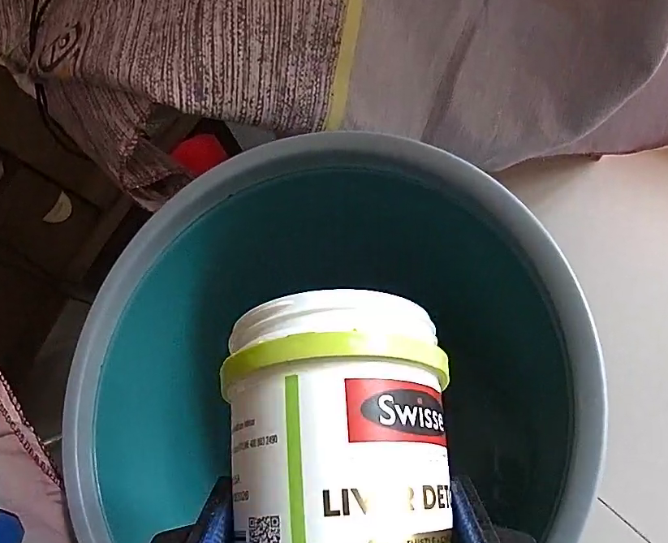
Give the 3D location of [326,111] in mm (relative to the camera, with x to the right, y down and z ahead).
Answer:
(-5, -98, 294)

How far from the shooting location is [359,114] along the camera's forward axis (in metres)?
0.307

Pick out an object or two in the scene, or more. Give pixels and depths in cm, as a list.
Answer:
- bottle (351, 509): 8.1 cm
- bin (91, 363): 22.3 cm

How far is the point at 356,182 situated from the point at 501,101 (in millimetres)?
175

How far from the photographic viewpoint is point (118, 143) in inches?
10.41

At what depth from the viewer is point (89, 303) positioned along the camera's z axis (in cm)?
74.0

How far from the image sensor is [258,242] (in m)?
0.261

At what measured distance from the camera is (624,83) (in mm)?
294

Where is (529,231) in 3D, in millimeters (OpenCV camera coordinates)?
(65, -15, 159)

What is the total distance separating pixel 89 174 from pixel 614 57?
0.637 metres

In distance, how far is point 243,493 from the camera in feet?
0.301

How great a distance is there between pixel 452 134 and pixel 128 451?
0.294 metres

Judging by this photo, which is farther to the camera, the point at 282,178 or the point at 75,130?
the point at 75,130

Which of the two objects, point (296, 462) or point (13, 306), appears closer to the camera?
point (296, 462)

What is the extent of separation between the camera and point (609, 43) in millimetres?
286

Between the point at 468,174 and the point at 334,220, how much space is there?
88 millimetres

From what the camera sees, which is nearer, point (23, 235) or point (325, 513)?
point (325, 513)

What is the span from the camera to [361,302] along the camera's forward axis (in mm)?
102
